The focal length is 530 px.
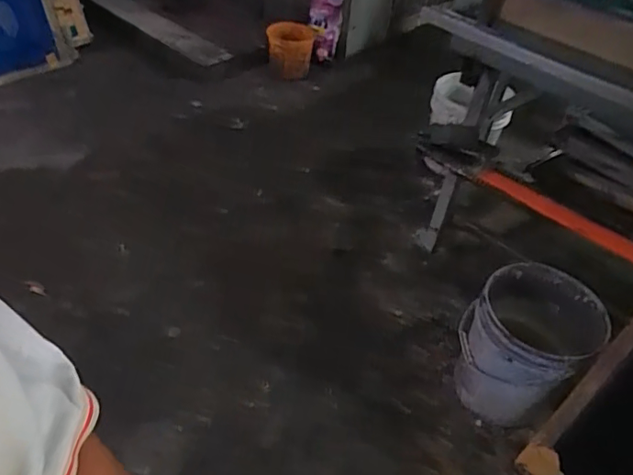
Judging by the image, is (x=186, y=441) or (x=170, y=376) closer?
(x=186, y=441)

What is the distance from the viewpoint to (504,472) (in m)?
1.37

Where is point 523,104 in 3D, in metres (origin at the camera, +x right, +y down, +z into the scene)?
(0.696, -0.449, 1.773)

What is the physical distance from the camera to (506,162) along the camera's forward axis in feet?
7.29

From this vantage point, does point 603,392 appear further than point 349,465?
No

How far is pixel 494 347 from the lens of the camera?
4.275 ft

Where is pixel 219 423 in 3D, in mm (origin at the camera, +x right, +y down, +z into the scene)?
(-267, 513, 1456)

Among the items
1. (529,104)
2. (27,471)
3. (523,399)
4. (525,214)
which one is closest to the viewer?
(27,471)

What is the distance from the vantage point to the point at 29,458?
29.5 cm

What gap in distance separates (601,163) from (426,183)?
90.1 cm

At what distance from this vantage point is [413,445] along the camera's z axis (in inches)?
56.71

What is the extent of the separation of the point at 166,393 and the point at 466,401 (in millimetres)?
848

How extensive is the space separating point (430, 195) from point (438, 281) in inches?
21.84

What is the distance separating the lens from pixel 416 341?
170.5 centimetres

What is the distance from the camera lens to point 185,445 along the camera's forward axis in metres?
1.40

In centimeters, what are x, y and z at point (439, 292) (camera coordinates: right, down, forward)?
(42.5, 19.1, 181.5)

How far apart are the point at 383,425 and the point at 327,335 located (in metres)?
0.33

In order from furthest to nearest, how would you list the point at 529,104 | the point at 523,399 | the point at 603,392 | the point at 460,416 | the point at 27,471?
the point at 529,104 > the point at 460,416 > the point at 523,399 > the point at 603,392 > the point at 27,471

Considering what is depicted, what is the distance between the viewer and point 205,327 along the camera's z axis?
1.73 metres

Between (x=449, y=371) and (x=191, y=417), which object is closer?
(x=191, y=417)

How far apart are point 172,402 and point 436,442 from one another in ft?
2.44

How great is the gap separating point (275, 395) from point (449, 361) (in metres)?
0.55

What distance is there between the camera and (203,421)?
1.46 meters
